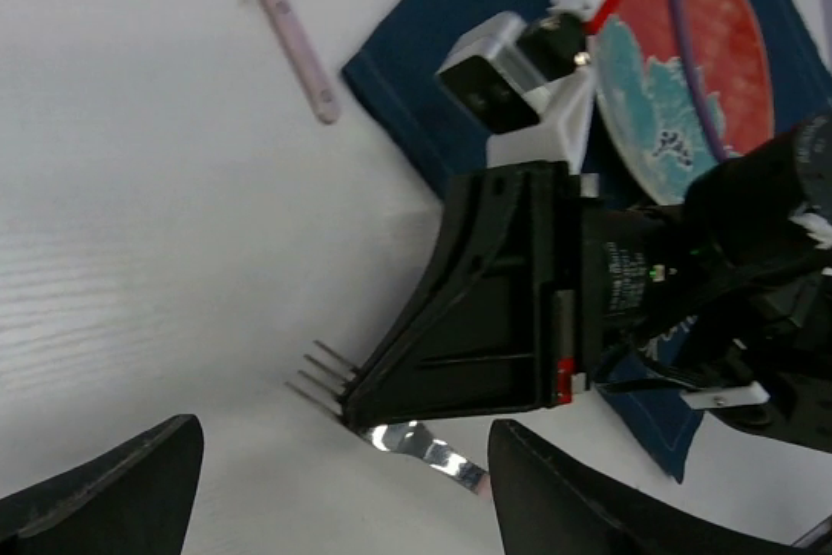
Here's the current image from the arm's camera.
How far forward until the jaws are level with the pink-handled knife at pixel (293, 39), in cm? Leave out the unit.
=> 22.7
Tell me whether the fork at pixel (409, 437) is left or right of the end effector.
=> right
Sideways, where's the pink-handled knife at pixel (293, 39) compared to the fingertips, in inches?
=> 1.3 left
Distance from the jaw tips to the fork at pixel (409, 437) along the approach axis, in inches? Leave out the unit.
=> 3.6
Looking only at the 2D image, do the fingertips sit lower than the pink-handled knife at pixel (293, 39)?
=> yes
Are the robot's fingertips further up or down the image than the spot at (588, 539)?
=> up
